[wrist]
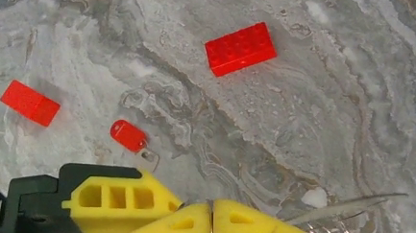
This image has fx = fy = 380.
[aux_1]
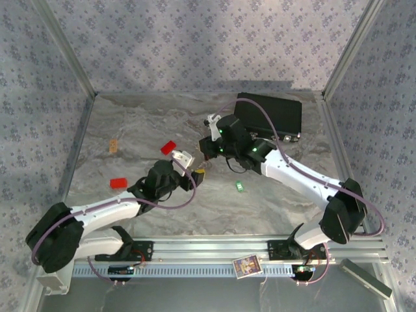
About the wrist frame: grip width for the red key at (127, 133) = 0.024m
